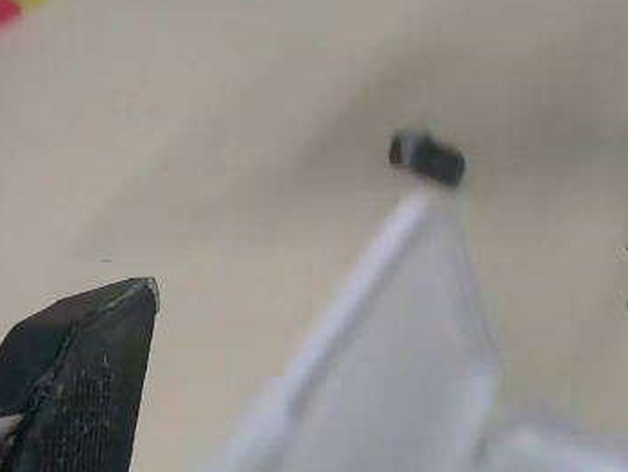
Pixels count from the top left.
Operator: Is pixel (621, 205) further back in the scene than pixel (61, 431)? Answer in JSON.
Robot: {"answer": true}
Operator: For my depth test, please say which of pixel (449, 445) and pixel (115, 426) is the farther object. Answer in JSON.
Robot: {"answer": "pixel (449, 445)"}
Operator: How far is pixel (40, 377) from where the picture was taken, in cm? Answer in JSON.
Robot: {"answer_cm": 7.0}
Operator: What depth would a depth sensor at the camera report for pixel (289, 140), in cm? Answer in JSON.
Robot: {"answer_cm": 38.0}
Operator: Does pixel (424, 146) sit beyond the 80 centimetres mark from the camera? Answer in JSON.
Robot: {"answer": false}
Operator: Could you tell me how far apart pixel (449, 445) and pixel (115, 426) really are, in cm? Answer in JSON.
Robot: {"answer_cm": 17.1}
